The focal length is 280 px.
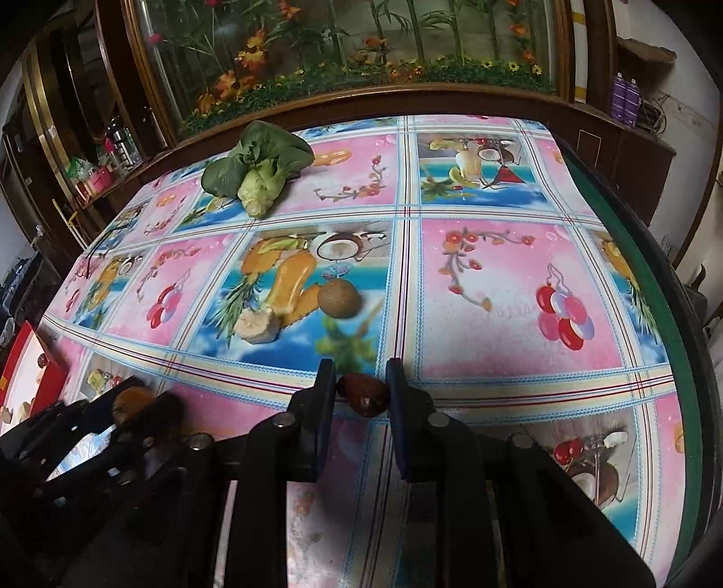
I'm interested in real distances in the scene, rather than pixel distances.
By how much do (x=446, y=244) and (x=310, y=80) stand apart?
1111mm

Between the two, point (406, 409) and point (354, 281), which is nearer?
point (406, 409)

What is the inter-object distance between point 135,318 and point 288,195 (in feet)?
0.640

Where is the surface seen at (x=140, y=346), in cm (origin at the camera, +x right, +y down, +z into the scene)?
(-17.4, 3.8, 16.9)

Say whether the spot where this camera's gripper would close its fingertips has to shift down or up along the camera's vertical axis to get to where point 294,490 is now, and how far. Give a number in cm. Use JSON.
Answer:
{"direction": "down", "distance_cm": 4.8}

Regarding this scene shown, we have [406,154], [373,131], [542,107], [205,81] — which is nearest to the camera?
[406,154]

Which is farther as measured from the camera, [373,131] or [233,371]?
[373,131]

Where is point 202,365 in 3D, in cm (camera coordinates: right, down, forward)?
(-9.7, 4.1, 14.9)

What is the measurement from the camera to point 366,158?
277 mm

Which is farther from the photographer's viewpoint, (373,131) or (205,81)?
(205,81)

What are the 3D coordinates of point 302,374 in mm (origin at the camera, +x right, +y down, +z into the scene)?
(-28, 39, 137)

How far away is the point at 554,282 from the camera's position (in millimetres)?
146

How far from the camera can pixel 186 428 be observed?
12.2 centimetres

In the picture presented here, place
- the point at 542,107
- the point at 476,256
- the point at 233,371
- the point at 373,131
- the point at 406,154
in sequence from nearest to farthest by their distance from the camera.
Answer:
the point at 233,371
the point at 476,256
the point at 406,154
the point at 373,131
the point at 542,107

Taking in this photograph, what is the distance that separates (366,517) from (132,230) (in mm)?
494

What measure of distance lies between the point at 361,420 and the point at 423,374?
37 mm

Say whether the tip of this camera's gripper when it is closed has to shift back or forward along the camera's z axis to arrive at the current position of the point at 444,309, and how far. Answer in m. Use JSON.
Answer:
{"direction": "forward", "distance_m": 0.020}

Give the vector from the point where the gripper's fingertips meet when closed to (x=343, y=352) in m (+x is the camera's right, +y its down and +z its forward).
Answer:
(-0.009, -0.008, 0.013)

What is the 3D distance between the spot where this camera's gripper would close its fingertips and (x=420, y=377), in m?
0.029

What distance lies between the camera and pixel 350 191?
0.250 m

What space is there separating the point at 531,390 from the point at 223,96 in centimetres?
138.1

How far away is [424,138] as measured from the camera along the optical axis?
27.0 centimetres

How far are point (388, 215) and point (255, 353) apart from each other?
0.471 ft

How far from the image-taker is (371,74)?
808 mm

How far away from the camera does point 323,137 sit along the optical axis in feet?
1.022

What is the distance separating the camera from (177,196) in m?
0.349

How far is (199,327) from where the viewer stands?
17.1 cm
